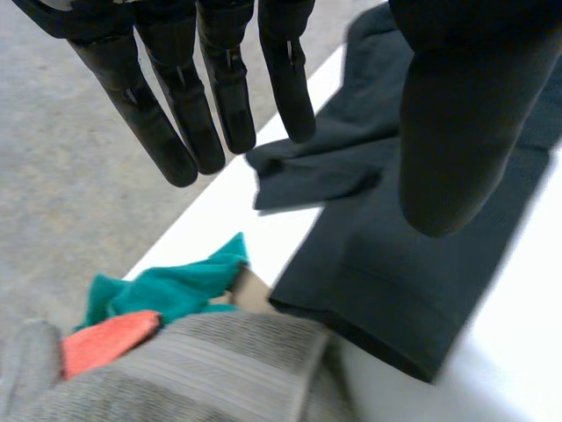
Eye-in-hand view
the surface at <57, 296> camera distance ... 0.595m.
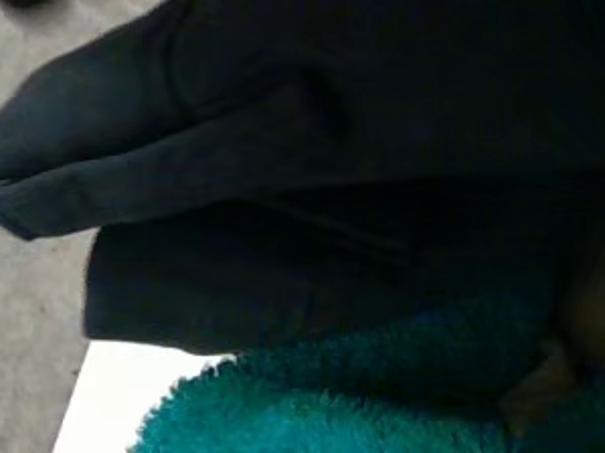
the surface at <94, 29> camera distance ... 0.496m.
